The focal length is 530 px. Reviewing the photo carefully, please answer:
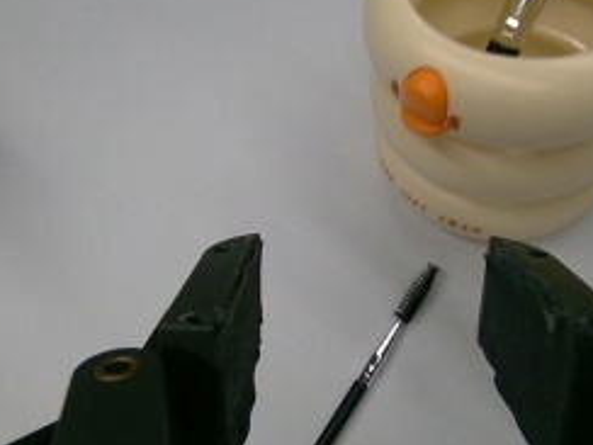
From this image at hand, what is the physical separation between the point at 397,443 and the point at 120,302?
139mm

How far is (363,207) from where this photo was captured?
243 millimetres

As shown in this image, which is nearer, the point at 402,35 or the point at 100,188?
the point at 402,35

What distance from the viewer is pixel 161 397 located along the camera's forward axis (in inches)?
2.48

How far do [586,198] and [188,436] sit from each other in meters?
0.182

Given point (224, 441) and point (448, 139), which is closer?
point (224, 441)

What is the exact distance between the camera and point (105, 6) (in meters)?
0.352

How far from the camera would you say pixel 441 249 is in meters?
0.225

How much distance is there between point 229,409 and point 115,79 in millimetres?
287

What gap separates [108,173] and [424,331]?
18.3 cm

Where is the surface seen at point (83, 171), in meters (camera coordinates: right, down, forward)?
(-0.114, -0.027, 0.290)

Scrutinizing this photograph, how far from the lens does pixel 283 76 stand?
0.291 metres

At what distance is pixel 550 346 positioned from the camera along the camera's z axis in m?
0.069

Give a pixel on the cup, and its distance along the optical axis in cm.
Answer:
[523, 103], 14.7 cm

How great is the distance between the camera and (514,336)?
0.080 meters

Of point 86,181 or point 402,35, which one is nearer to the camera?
point 402,35

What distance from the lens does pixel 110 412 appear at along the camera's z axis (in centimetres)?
6.1

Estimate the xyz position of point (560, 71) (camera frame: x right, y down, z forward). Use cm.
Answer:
(7.3, -4.2, 14.3)
